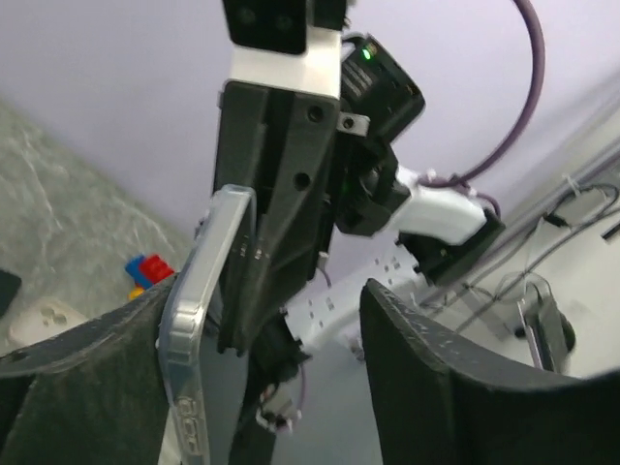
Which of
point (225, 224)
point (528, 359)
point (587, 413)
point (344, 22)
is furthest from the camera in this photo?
point (528, 359)

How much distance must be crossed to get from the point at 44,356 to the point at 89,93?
820mm

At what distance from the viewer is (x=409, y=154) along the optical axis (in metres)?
0.81

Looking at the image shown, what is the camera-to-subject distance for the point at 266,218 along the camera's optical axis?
184mm

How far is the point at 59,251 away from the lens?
23.58 inches

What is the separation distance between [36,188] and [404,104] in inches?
24.49

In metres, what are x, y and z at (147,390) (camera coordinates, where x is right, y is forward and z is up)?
(-0.041, 0.102, -0.040)

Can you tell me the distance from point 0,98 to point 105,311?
482mm

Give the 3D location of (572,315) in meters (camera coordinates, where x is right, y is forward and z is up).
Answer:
(0.671, 1.091, -0.213)

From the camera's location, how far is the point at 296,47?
204 millimetres

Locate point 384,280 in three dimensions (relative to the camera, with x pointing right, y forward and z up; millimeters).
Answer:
(98, 565, -64)

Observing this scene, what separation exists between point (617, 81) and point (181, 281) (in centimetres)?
88.9

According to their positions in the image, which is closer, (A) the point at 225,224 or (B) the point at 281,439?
(A) the point at 225,224

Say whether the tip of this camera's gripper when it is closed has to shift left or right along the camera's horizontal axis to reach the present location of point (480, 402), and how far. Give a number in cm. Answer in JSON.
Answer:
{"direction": "right", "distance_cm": 3.5}

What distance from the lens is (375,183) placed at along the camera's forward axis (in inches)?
13.28

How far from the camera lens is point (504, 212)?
0.85 meters

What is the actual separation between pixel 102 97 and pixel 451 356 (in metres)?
0.84

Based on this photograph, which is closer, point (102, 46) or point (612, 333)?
point (102, 46)

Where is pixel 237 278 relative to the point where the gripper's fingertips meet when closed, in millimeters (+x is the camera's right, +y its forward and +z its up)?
(-17, 21, 0)

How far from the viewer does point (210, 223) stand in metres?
0.13

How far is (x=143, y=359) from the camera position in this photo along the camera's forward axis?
99mm

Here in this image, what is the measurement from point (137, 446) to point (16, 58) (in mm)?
889

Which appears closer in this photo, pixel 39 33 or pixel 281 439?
pixel 281 439

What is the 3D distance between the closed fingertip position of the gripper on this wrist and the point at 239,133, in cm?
8.3

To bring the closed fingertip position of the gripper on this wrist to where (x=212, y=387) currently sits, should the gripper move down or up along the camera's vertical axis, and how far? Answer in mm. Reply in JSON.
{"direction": "down", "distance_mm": 36}

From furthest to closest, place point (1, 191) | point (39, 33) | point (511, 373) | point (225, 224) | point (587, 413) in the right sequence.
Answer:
point (39, 33), point (1, 191), point (225, 224), point (511, 373), point (587, 413)

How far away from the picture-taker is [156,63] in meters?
0.72
